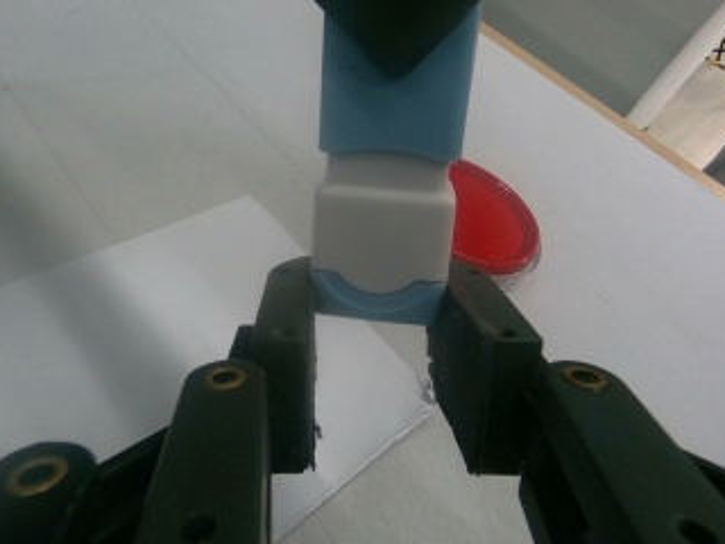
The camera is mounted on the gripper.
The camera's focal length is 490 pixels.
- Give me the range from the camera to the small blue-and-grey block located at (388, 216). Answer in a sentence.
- From where the picture was taken, the small blue-and-grey block located at (388, 216) is about 7.8cm away.
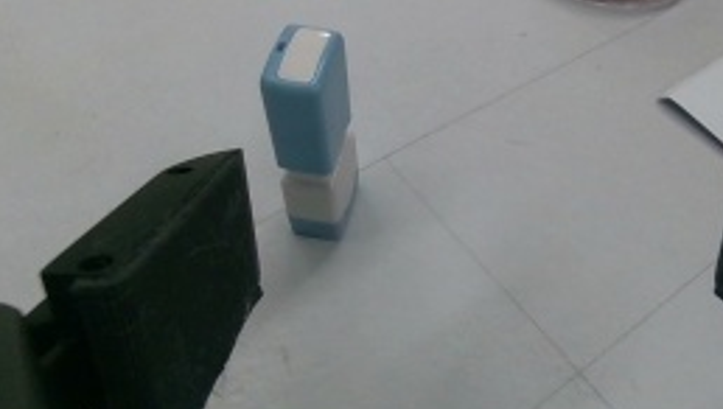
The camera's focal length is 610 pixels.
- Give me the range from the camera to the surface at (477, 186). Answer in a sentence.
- From where the picture was taken, the surface at (477, 186) is about 19.1cm away.
